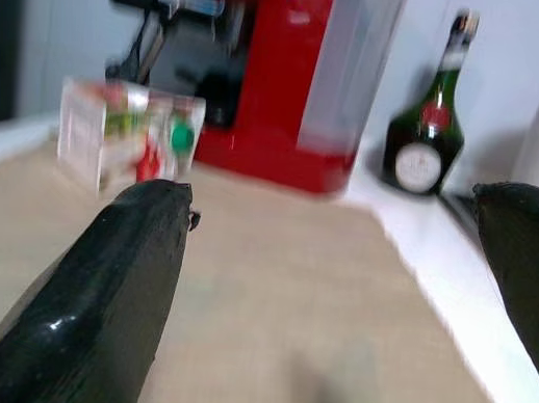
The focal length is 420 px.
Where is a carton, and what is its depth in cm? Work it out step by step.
Location: (127, 131)
Edge pixels: (59, 132), (195, 145)
Size in pixels = √((195 − 59)² + (145 − 132)²) = 137 px
Actual size ≈ 11.1 cm
Depth = focal length × actual size ÷ size in pixels = 420 × 11.1 ÷ 137 = 34.0 cm
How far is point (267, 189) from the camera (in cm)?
43.1
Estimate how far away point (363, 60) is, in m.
0.422
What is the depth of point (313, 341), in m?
0.223
